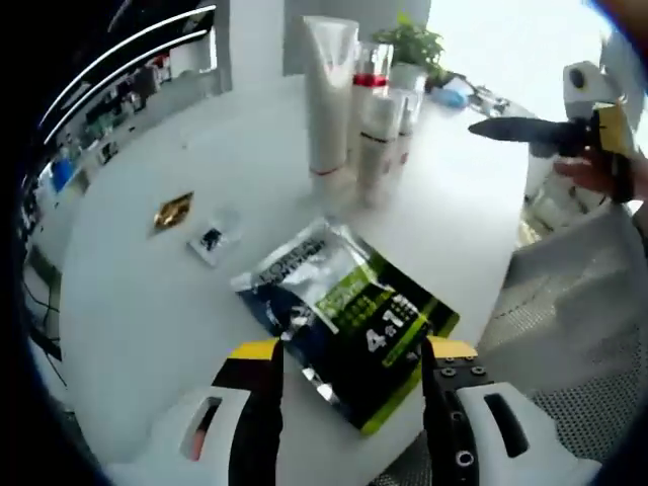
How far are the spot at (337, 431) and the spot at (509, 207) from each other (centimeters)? 35.8 centimeters
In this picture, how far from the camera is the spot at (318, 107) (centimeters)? 15.1 centimeters
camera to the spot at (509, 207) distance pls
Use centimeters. 25.8 centimeters
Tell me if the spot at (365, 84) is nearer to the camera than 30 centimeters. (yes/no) yes
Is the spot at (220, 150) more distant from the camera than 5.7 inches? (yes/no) yes
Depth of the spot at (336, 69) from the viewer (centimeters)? 13.0 centimeters
